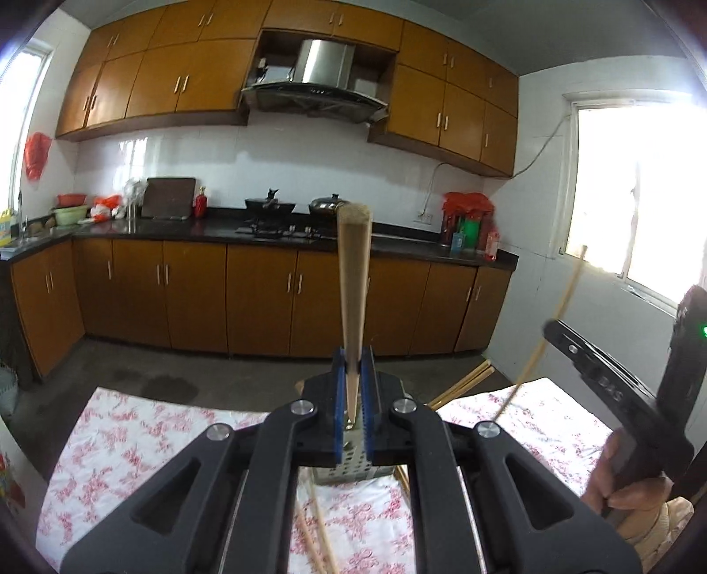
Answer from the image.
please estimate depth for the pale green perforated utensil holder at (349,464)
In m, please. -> 0.32 m
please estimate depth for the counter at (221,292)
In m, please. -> 1.34 m
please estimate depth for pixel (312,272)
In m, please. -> 1.44 m
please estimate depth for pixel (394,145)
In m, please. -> 1.77 m
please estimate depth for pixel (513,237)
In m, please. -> 1.79 m
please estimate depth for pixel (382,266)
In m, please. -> 1.52 m
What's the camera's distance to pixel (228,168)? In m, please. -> 1.62 m
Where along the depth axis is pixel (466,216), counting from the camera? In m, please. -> 1.92 m
